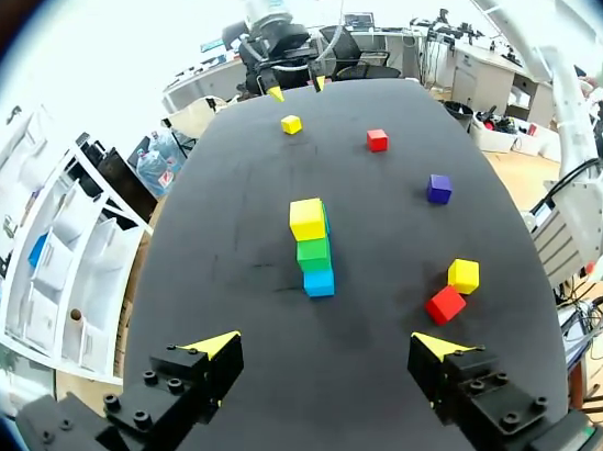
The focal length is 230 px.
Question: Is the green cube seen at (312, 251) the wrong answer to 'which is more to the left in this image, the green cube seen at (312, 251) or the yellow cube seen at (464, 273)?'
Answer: no

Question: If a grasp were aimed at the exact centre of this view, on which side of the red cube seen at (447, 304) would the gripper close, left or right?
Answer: left

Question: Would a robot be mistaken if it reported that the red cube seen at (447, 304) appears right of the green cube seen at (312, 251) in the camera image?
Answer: no

